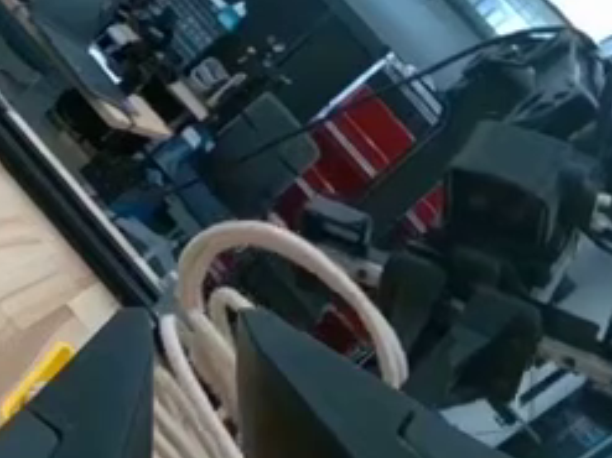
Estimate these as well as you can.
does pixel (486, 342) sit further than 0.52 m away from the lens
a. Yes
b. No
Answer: b
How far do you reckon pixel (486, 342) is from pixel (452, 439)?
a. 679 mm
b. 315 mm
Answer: b
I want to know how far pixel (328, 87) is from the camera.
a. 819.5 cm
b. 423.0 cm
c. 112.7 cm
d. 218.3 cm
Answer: b
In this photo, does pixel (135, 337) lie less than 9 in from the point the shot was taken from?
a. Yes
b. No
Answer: a
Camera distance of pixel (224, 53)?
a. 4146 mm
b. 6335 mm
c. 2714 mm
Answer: a
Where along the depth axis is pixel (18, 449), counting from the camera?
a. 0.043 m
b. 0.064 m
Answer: b
